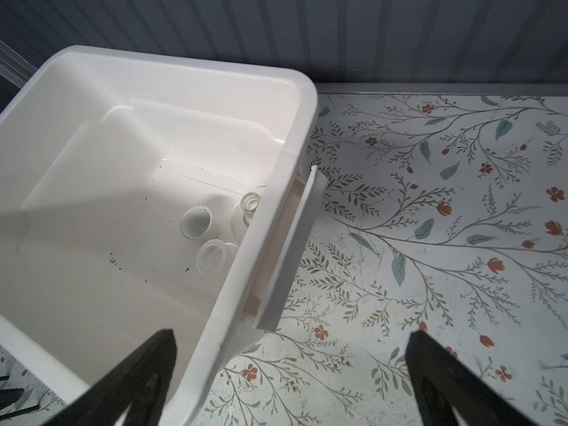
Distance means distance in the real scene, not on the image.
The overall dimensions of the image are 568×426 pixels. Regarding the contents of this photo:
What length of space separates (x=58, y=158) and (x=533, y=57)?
2.022ft

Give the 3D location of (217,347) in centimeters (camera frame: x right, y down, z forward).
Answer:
(-3.4, 6.5, 12.6)

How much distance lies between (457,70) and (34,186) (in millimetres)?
568

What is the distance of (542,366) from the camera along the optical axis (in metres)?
0.22

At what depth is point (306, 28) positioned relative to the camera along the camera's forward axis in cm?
34.9

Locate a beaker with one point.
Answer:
(213, 254)

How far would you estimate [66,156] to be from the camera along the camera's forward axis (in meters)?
0.29

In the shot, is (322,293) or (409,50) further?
(409,50)

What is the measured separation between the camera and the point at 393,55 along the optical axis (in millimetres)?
349

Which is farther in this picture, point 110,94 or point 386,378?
point 110,94

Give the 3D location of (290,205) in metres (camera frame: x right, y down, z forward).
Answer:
(0.004, -0.004, 0.150)

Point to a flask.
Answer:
(249, 206)

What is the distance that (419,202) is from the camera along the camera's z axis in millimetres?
294

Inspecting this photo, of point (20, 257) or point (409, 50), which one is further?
point (409, 50)

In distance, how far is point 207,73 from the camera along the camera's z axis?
0.21m

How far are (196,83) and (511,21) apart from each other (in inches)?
14.86

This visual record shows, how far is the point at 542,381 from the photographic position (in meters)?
0.21

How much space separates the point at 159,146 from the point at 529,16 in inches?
20.46

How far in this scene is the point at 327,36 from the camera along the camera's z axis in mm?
351
